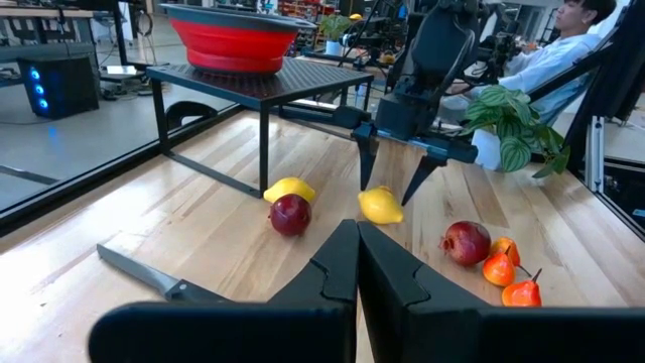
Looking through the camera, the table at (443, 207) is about 48.4 centimeters away.
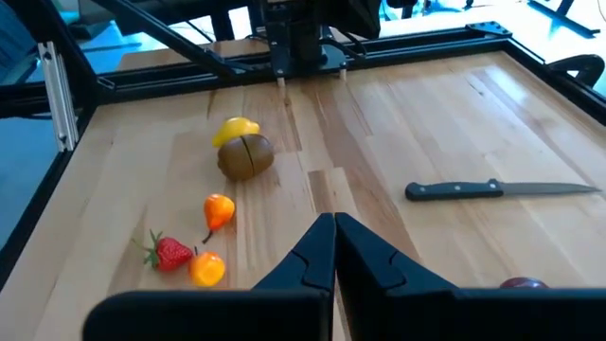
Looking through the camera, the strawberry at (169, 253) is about 28.6 centimeters away.
